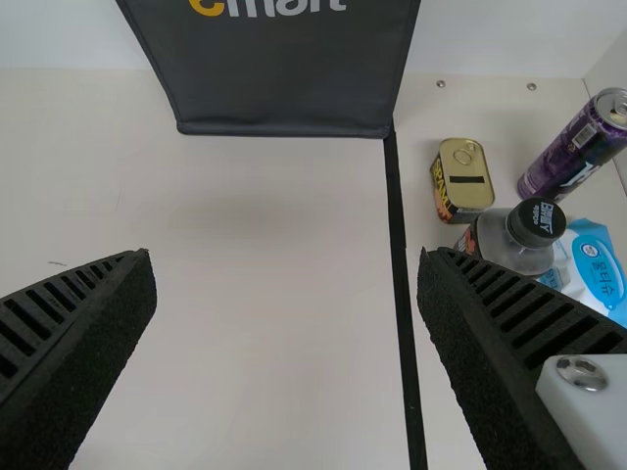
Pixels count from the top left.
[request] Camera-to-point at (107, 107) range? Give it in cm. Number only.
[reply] 56.6
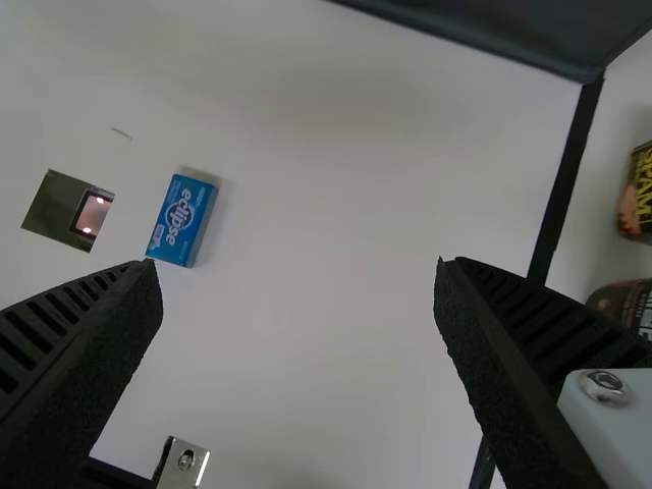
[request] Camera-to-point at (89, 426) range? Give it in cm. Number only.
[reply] 7.6
